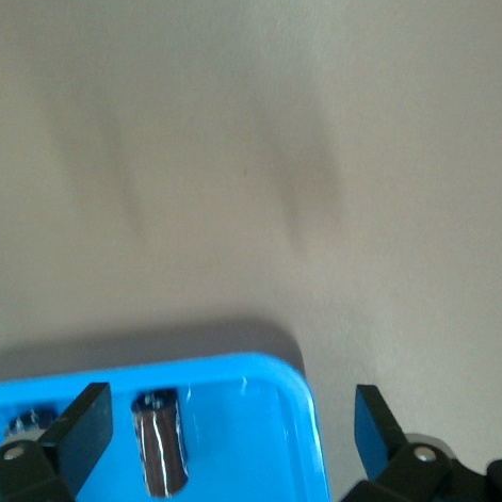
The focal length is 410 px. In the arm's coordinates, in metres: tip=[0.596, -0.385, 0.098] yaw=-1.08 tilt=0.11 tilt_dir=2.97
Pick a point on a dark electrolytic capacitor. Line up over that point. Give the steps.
Dark electrolytic capacitor: pixel (155, 408)
Spot straight below the gripper: (254, 319)
Offset right in the picture ≈ -0.060 m
Offset up in the picture ≈ -0.048 m
Picture right, in the arm's axes = (cos(yaw), sin(yaw)) = (cos(-1.08), sin(-1.08)) = (0.471, -0.882)
Picture up, in the arm's axes = (-sin(yaw), cos(yaw)) = (0.882, 0.471)
Move = offset right * picture right + offset up * picture up = -0.060 * (0.471, -0.882) + (-0.048) * (0.882, 0.471) = (-0.071, 0.030) m
Target = tip + move = (0.596, -0.385) + (-0.071, 0.030) = (0.525, -0.355) m
Distance to move = sqrt((-0.071)^2 + 0.030^2) = 0.077 m
Already lined up (within 0.02 m)? 0.077 >= 0.02, so no
